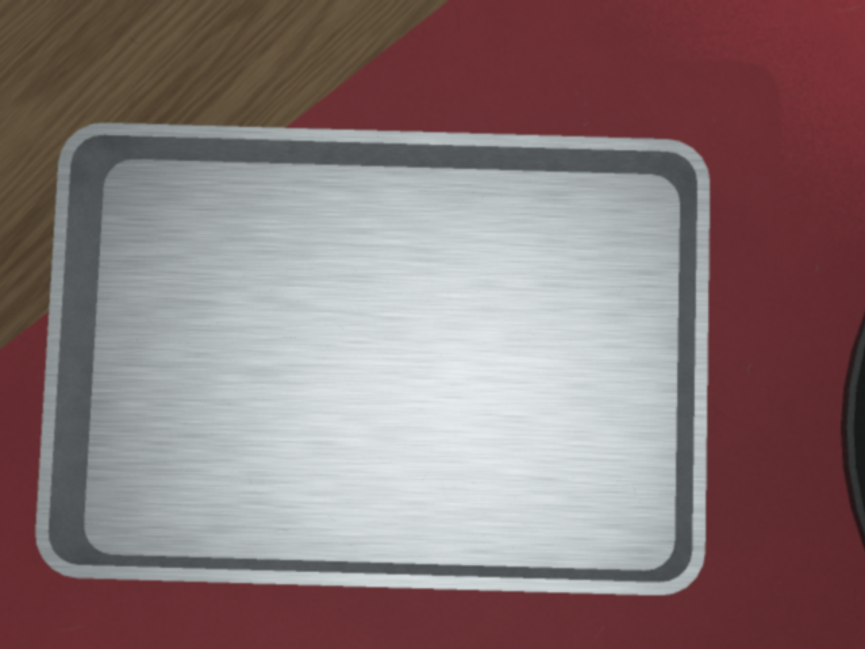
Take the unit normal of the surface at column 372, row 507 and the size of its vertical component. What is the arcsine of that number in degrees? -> Around 90°
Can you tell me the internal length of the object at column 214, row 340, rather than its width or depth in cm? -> Around 19.1 cm
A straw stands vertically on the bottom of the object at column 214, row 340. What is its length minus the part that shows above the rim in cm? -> Around 3.4 cm
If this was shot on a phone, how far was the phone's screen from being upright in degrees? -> Around 84°
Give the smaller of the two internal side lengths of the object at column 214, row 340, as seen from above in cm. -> Around 13.0 cm
